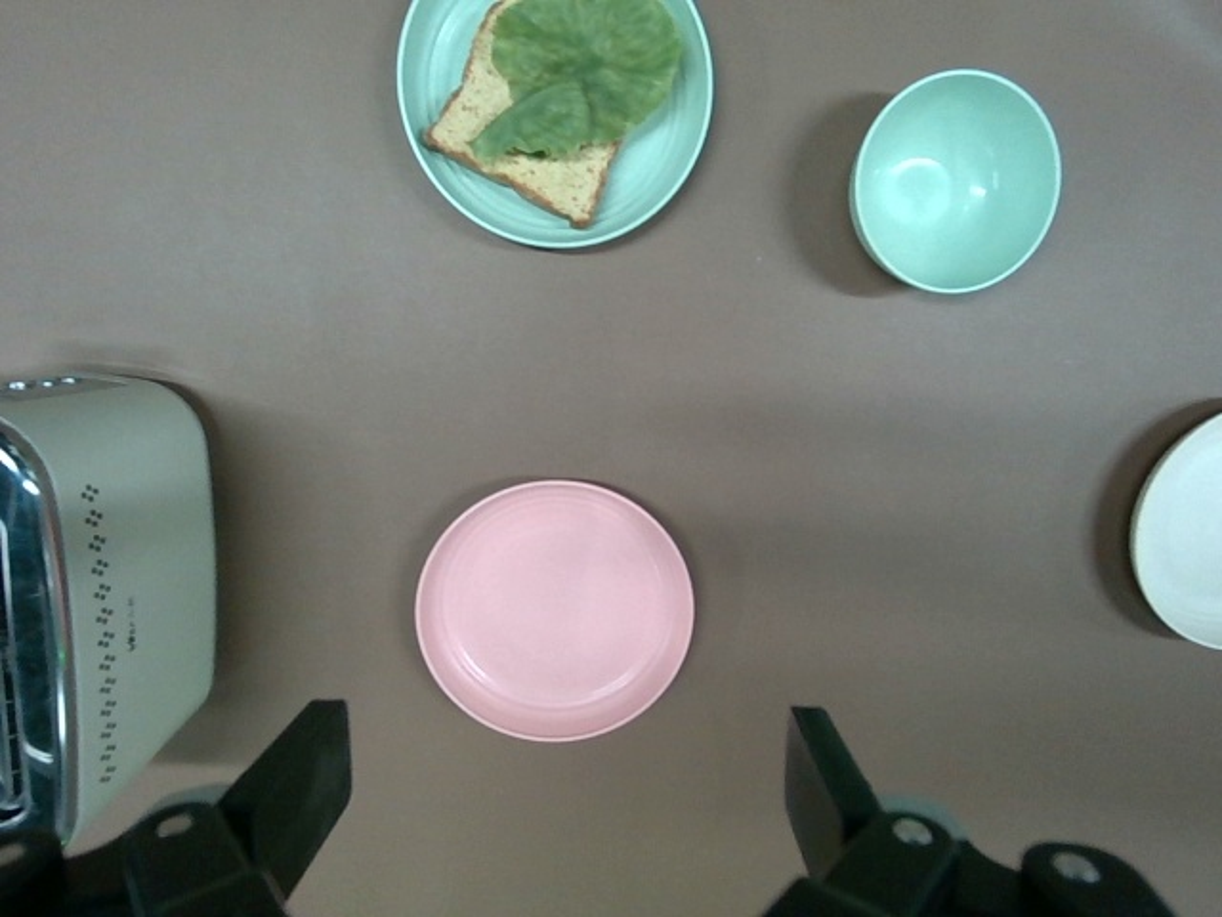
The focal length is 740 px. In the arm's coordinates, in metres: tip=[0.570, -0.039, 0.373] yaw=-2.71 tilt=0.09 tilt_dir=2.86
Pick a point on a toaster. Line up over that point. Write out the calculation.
Toaster: at (107, 535)
Where the gripper would land: (565, 476)
Offset right in the image ≈ -0.242 m
Offset up in the image ≈ -0.003 m
Image right, in the arm's axes = (cos(yaw), sin(yaw)) = (cos(-2.71), sin(-2.71)) = (-0.908, -0.418)
Image up, in the arm's axes = (-sin(yaw), cos(yaw)) = (0.418, -0.908)
Move = offset right · image right + offset up · image up = -0.242 · (-0.908, -0.418) + (-0.003) · (0.418, -0.908) = (0.218, 0.104) m
New position = tip + move = (0.570, -0.039) + (0.218, 0.104) = (0.788, 0.065) m
Length of the move = √(0.218² + 0.104²) = 0.242 m
Already lined up (within 0.02 m)? 0.242 ≥ 0.02, so no
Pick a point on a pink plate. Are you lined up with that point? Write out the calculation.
Pink plate: at (554, 597)
Where the gripper would land: (565, 476)
Offset right in the image ≈ -0.011 m
Offset up in the image ≈ -0.091 m
Image right, in the arm's axes = (cos(yaw), sin(yaw)) = (cos(-2.71), sin(-2.71)) = (-0.908, -0.418)
Image up, in the arm's axes = (-sin(yaw), cos(yaw)) = (0.418, -0.908)
Move = offset right · image right + offset up · image up = -0.011 · (-0.908, -0.418) + (-0.091) · (0.418, -0.908) = (-0.028, 0.087) m
New position = tip + move = (0.570, -0.039) + (-0.028, 0.087) = (0.542, 0.048) m
Length of the move = √((-0.028)² + 0.087²) = 0.091 m
Lined up (within 0.02 m)? 0.091 ≥ 0.02, so no
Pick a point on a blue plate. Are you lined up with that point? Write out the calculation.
Blue plate: at (659, 153)
Where the gripper would land: (565, 476)
Offset right in the image ≈ 0.067 m
Offset up in the image ≈ 0.218 m
Image right, in the arm's axes = (cos(yaw), sin(yaw)) = (cos(-2.71), sin(-2.71)) = (-0.908, -0.418)
Image up, in the arm's axes = (-sin(yaw), cos(yaw)) = (0.418, -0.908)
Move = offset right · image right + offset up · image up = 0.067 · (-0.908, -0.418) + 0.218 · (0.418, -0.908) = (0.030, -0.226) m
New position = tip + move = (0.570, -0.039) + (0.030, -0.226) = (0.600, -0.265) m
Length of the move = √(0.030² + (-0.226)²) = 0.228 m
Lined up (within 0.02 m)? 0.228 ≥ 0.02, so no
